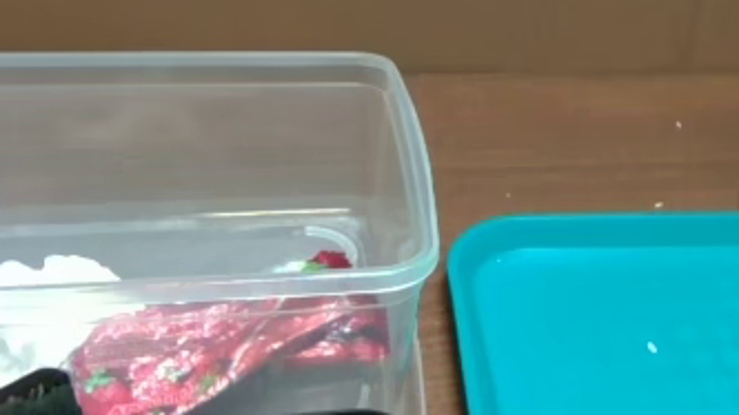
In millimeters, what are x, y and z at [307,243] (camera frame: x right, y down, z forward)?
(-34, 19, 410)

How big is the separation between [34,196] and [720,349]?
365 millimetres

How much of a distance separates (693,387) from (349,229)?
0.197 m

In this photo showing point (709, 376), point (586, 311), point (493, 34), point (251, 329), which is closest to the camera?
point (251, 329)

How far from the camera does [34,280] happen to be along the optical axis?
38.5 cm

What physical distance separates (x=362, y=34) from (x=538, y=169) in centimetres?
20.5

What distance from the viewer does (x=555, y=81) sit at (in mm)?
615

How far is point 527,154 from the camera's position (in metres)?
0.505

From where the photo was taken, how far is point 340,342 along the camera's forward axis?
0.883 feet

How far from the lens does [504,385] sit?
324mm

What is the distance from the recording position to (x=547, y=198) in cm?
45.8

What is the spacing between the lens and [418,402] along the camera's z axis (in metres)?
0.310

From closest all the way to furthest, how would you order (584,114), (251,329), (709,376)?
1. (251,329)
2. (709,376)
3. (584,114)

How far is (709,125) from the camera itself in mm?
544

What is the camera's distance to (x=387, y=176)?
13.86 inches

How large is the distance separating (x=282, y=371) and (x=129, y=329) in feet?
0.204

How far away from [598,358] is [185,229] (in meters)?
0.235

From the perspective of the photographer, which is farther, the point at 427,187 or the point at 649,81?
the point at 649,81

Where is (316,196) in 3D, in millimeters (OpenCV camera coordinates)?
(-30, -7, 427)

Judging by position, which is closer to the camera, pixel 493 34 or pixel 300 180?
pixel 300 180

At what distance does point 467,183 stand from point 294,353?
232mm

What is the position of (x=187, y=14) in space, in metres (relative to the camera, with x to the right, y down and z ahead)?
(-0.147, -0.157, 0.588)

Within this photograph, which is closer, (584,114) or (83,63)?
(83,63)
